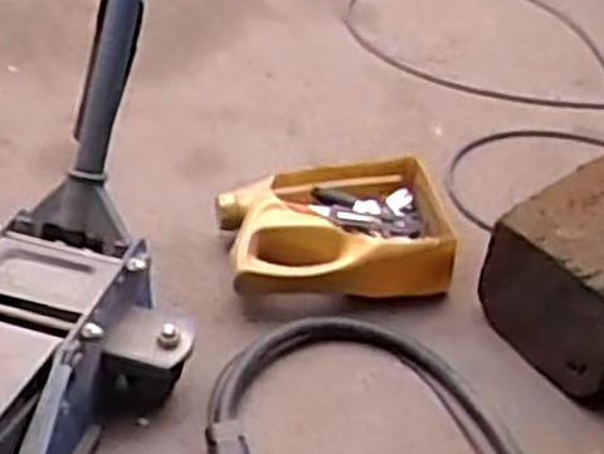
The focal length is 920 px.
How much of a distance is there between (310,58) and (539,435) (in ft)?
2.802

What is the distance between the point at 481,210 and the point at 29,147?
0.691 m

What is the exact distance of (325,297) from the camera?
46.18 inches

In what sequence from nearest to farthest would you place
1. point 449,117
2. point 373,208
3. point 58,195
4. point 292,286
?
point 58,195 → point 292,286 → point 373,208 → point 449,117

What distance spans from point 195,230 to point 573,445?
60.2cm

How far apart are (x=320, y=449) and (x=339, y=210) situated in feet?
1.162

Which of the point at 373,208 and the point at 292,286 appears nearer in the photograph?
the point at 292,286

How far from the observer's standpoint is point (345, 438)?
3.406 feet

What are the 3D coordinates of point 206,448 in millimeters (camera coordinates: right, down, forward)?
(-101, 235, 982)

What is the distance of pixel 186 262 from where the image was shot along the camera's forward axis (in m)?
1.239

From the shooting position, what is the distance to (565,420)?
3.471ft

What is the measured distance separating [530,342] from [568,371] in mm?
60

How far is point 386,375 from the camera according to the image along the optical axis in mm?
1101

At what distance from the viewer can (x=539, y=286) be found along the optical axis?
3.572ft

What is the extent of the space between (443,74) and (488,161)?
28.1cm

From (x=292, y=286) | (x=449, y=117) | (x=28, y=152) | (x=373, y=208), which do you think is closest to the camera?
(x=292, y=286)

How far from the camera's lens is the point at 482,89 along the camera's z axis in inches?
65.11

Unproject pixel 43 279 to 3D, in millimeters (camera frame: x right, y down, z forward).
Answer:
(-273, 56, 987)

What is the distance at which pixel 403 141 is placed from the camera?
1.499 meters

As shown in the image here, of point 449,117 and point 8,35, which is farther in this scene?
point 8,35

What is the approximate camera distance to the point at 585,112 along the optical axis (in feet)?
5.228

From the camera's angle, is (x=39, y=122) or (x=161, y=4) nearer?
(x=39, y=122)

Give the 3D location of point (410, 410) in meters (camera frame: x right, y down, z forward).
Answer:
(0.127, 0.214, 1.070)
